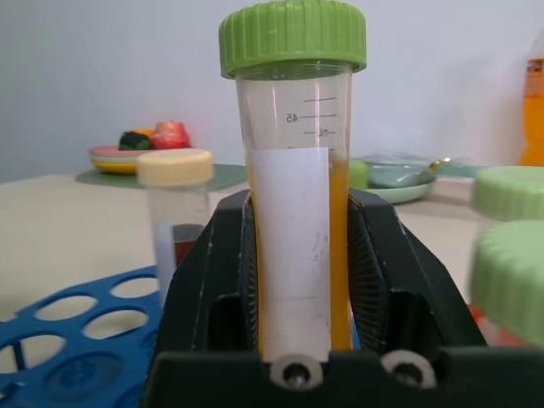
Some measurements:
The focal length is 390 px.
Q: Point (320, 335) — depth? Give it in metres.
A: 0.092 metres
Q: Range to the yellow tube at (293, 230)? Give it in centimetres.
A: 8.1 centimetres
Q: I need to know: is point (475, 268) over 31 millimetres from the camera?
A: yes
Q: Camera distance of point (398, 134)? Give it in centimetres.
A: 63.9 centimetres
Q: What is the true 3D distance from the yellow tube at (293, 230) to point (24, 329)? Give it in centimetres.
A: 15.2 centimetres
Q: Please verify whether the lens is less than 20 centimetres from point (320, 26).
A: yes
